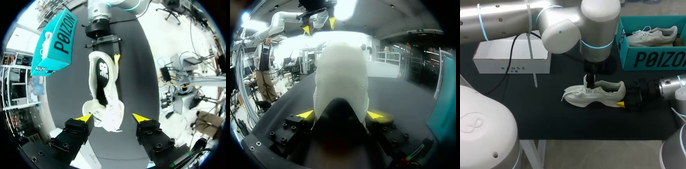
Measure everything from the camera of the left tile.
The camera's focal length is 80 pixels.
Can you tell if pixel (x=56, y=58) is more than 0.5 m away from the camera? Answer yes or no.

No.

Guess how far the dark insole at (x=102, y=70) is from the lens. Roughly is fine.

0.26 m.

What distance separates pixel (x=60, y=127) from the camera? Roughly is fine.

0.38 m.

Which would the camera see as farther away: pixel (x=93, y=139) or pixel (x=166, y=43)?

Pixel (x=166, y=43).

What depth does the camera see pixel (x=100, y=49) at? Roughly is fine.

0.31 m.

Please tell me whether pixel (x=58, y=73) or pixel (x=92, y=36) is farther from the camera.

Pixel (x=58, y=73).

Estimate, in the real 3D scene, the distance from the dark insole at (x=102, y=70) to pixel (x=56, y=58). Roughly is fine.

0.22 m.

